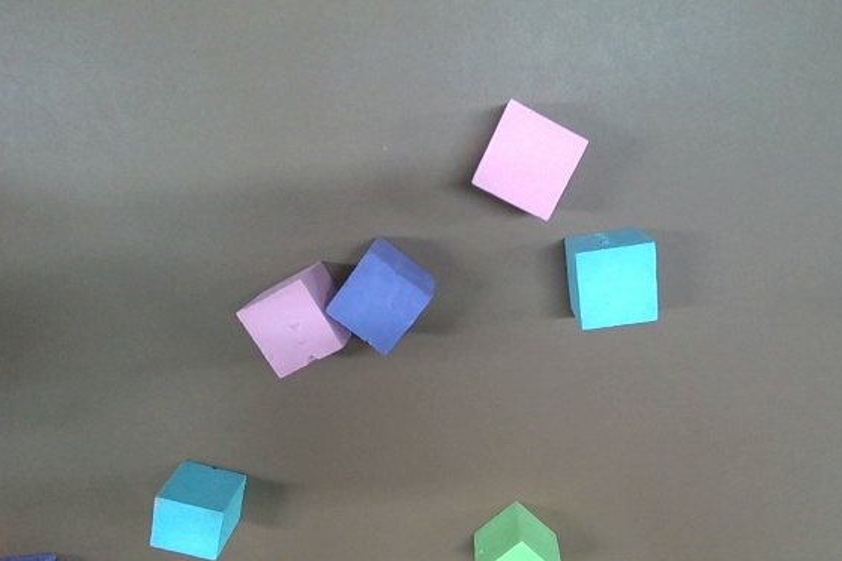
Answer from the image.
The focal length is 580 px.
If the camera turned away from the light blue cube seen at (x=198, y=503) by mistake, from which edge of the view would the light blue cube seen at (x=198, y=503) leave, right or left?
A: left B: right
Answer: A: left
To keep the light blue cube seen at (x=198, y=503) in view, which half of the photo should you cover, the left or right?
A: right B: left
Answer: A: right
